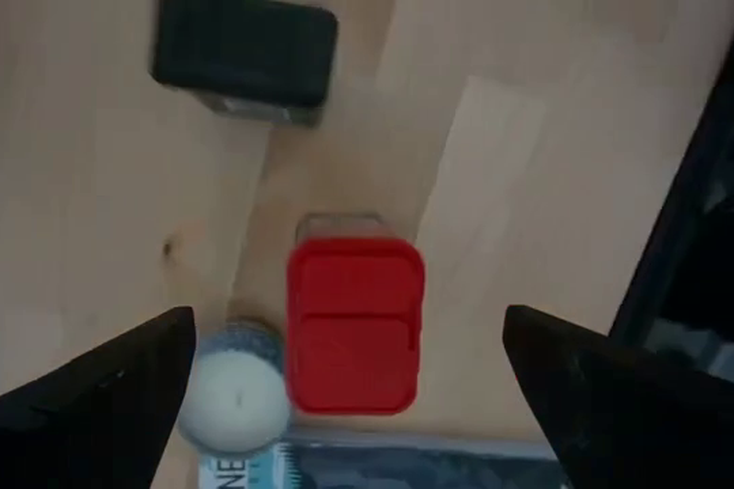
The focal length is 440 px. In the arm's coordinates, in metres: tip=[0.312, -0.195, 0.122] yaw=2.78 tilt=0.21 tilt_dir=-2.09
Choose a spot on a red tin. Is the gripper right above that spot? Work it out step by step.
Red tin: pixel (355, 323)
Going straight down, the gripper lands at: (338, 289)
Gap right in the picture ≈ 0.006 m
Gap up in the picture ≈ -0.013 m
Picture right, in the arm's axes = (cos(yaw), sin(yaw)) = (cos(2.78), sin(2.78)) = (-0.935, 0.354)
Picture up, in the arm's axes = (-sin(yaw), cos(yaw)) = (-0.354, -0.935)
Move = gap right * picture right + gap up * picture up = 0.006 * (-0.935, 0.354) + (-0.013) * (-0.354, -0.935) = (-0.001, 0.014) m
Target = tip + move = (0.312, -0.195) + (-0.001, 0.014) = (0.311, -0.181) m
Length of the move = sqrt((-0.001)^2 + 0.014^2) = 0.014 m
Lined up (within 0.02 m)? 0.014 < 0.02, so yes
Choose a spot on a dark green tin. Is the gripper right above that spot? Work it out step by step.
Dark green tin: pixel (246, 50)
Going straight down, the gripper lands at: (338, 289)
Gap right in the picture ≈ -0.029 m
Gap up in the picture ≈ 0.076 m
Picture right, in the arm's axes = (cos(yaw), sin(yaw)) = (cos(2.78), sin(2.78)) = (-0.935, 0.354)
Picture up, in the arm's axes = (-sin(yaw), cos(yaw)) = (-0.354, -0.935)
Move = gap right * picture right + gap up * picture up = -0.029 * (-0.935, 0.354) + 0.076 * (-0.354, -0.935) = (0.000, -0.081) m
Target = tip + move = (0.312, -0.195) + (0.000, -0.081) = (0.312, -0.276) m
Length of the move = sqrt(0.000^2 + (-0.081)^2) = 0.081 m
Lined up (within 0.02 m)? 0.081 >= 0.02, so no
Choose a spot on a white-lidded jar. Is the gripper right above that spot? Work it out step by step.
White-lidded jar: pixel (235, 398)
Going straight down, the gripper lands at: (338, 289)
Gap right in the picture ≈ -0.044 m
Gap up in the picture ≈ -0.065 m
Picture right, in the arm's axes = (cos(yaw), sin(yaw)) = (cos(2.78), sin(2.78)) = (-0.935, 0.354)
Picture up, in the arm's axes = (-sin(yaw), cos(yaw)) = (-0.354, -0.935)
Move = gap right * picture right + gap up * picture up = -0.044 * (-0.935, 0.354) + (-0.065) * (-0.354, -0.935) = (0.064, 0.045) m
Target = tip + move = (0.312, -0.195) + (0.064, 0.045) = (0.376, -0.150) m
Length of the move = sqrt(0.064^2 + 0.045^2) = 0.078 m
Lined up (within 0.02 m)? 0.078 >= 0.02, so no
